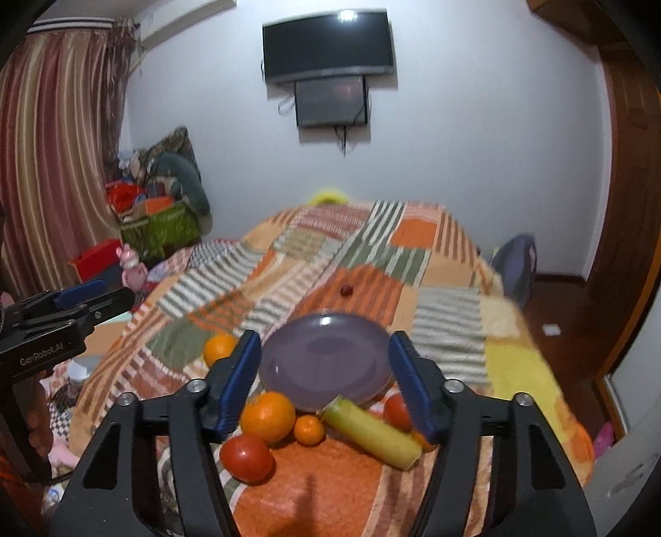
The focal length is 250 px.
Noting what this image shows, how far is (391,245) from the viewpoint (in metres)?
0.638

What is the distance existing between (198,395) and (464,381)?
326 millimetres

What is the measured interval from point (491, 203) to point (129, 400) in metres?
1.713

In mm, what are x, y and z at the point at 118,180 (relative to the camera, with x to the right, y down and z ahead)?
(-1593, -731, 1411)

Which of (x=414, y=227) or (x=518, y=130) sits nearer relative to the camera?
(x=414, y=227)

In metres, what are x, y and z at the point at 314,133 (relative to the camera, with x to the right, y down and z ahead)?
(-0.051, -0.814, 1.317)

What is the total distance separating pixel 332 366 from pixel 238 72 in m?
1.716

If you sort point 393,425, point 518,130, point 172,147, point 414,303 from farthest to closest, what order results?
point 172,147 → point 518,130 → point 414,303 → point 393,425

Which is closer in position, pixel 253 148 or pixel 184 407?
pixel 184 407

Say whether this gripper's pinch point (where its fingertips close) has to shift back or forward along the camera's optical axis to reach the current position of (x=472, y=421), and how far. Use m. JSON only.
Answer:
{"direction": "back", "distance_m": 0.071}

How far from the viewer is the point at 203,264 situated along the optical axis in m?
0.549

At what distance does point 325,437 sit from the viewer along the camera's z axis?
238 mm

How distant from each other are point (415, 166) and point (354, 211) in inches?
31.13

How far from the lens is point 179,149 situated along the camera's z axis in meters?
1.399

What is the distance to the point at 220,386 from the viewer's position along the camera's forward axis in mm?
80

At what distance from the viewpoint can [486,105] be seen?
3.281ft

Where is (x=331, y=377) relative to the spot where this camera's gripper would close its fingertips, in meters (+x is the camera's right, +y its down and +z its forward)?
(0.010, 0.101, 0.191)

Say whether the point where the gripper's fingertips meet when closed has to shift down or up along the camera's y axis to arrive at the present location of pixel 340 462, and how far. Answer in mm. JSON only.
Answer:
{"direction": "down", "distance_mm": 151}

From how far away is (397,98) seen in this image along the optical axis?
112.5 cm

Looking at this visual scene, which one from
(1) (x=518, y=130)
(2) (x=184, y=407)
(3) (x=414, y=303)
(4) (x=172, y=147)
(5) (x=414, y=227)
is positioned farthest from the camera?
(4) (x=172, y=147)

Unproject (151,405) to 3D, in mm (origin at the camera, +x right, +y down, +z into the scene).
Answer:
(-61, 46, 67)

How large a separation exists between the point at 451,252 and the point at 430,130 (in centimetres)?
97.2

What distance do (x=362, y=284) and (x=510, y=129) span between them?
1445mm

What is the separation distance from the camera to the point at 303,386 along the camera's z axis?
30.6cm

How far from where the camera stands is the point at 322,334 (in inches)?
15.44

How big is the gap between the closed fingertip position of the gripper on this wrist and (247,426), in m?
0.166

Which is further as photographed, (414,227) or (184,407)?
(414,227)
